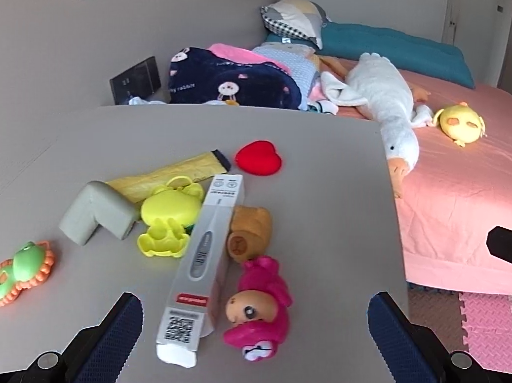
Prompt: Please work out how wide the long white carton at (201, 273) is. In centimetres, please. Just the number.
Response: 3.0

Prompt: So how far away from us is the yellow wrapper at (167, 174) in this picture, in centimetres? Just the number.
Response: 29.7

